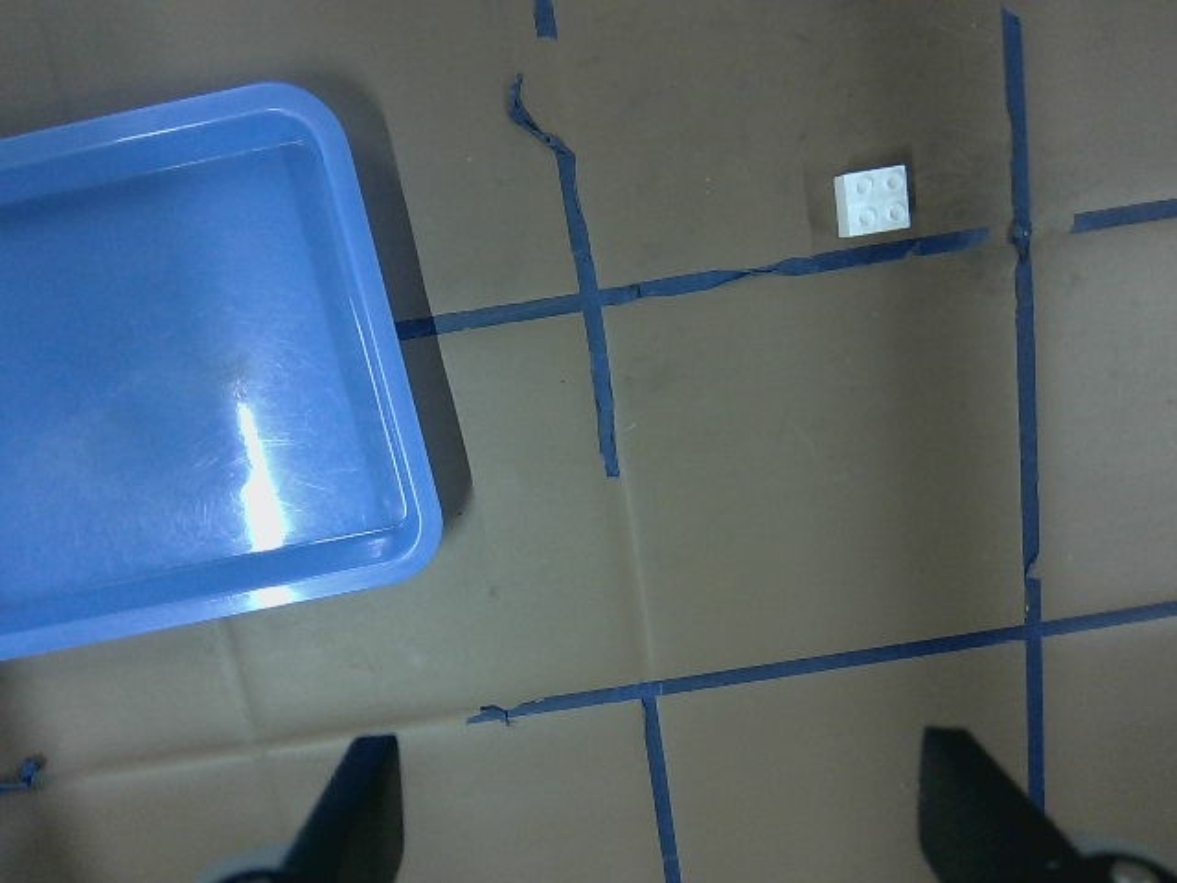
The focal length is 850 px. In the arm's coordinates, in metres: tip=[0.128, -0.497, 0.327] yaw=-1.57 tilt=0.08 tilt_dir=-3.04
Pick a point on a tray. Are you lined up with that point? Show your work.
Tray: pixel (184, 368)
Where the gripper would land: (609, 441)
Offset right in the picture ≈ -0.235 m
Offset up in the picture ≈ 0.046 m
Picture right, in the arm's axes = (cos(yaw), sin(yaw)) = (cos(-1.57), sin(-1.57)) = (0.001, -1.000)
Picture up, in the arm's axes = (-sin(yaw), cos(yaw)) = (1.000, 0.001)
Move = offset right × picture right + offset up × picture up = -0.235 × (0.001, -1.000) + 0.046 × (1.000, 0.001) = (0.046, 0.235) m
Goal = tip + move = (0.128, -0.497) + (0.046, 0.235) = (0.174, -0.262) m
Length of the move = √(0.046² + 0.235²) = 0.239 m
Lined up (within 0.02 m)? 0.239 ≥ 0.02, so no
